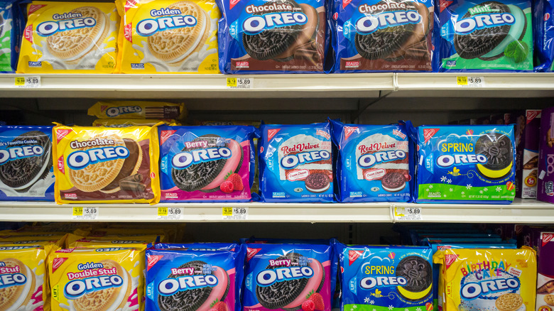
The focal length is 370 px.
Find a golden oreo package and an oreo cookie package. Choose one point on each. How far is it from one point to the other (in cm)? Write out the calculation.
Golden oreo package: pixel (106, 165), depth ≈ 79.9 cm
Oreo cookie package: pixel (466, 164), depth ≈ 79.8 cm
Gap across the image ≈ 78.2 cm
Depth gap = 79.9 - 79.8 = 0.1 cm
Total distance = √(gap across the image² + depth gap²) = √(78.2² + 0.1²) = 78.2 cm
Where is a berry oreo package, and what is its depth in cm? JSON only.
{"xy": [207, 162], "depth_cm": 81.8}
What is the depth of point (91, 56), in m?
0.82
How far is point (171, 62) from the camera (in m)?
0.81
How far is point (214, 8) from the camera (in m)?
0.82
